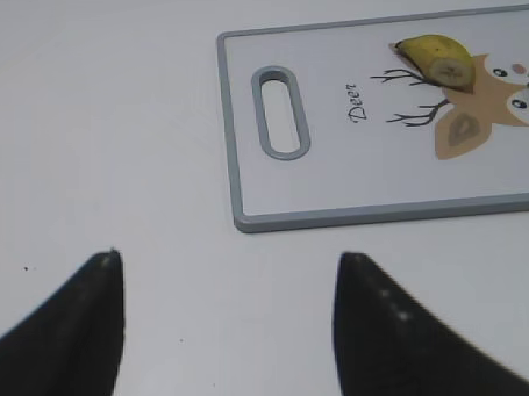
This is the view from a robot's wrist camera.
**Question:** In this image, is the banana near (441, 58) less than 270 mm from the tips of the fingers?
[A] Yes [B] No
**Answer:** B

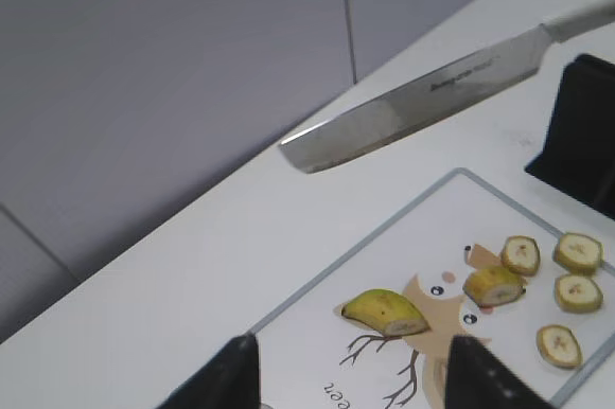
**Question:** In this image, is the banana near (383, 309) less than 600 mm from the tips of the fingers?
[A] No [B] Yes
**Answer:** B

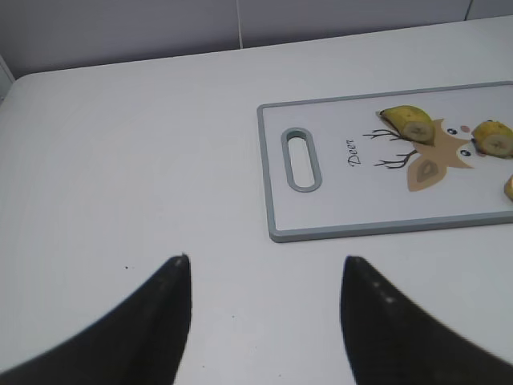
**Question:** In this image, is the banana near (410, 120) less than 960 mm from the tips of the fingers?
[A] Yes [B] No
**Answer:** A

